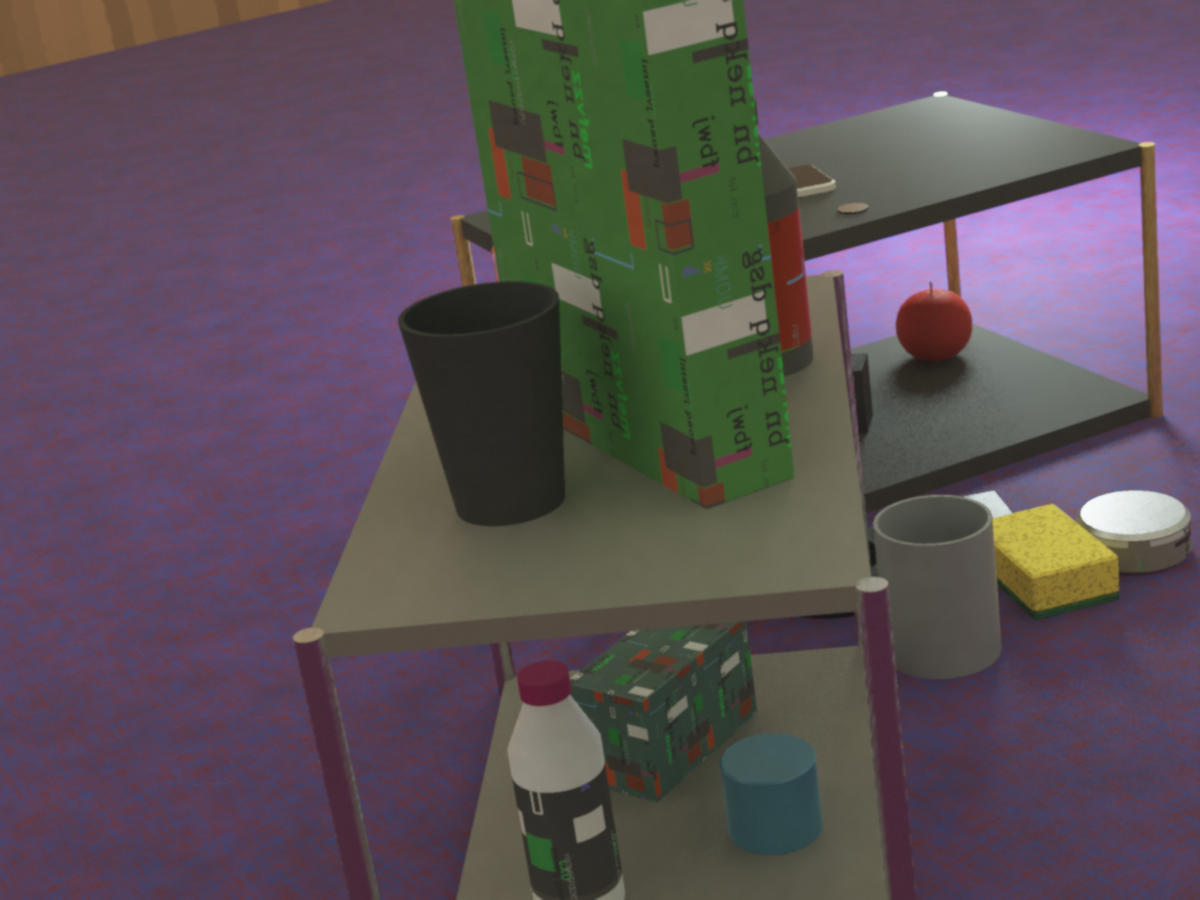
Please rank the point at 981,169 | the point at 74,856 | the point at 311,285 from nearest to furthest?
the point at 74,856 → the point at 981,169 → the point at 311,285

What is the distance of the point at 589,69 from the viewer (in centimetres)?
99.0

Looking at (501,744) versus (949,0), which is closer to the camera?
(501,744)

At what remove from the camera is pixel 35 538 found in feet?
6.181

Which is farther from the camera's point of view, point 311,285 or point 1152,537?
point 311,285

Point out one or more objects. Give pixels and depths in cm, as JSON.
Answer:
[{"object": "bottle", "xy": [562, 792], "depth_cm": 115.3}, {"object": "mug", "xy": [940, 584], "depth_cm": 139.2}]

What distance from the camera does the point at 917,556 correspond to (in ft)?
4.552

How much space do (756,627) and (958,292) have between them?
2.081 ft

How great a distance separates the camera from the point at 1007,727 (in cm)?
135.0

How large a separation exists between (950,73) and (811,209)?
1554 millimetres

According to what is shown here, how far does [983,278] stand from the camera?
2.204m

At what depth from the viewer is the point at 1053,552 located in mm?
1496

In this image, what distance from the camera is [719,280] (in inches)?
38.88

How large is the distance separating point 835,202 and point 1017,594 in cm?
37.3

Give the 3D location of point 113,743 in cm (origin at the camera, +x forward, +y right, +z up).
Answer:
(149.7, -36.1, -21.8)

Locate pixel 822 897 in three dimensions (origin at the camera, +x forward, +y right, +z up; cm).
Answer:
(118.0, 13.0, -26.2)

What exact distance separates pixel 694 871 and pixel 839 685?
23.2 centimetres

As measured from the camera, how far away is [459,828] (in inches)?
52.20
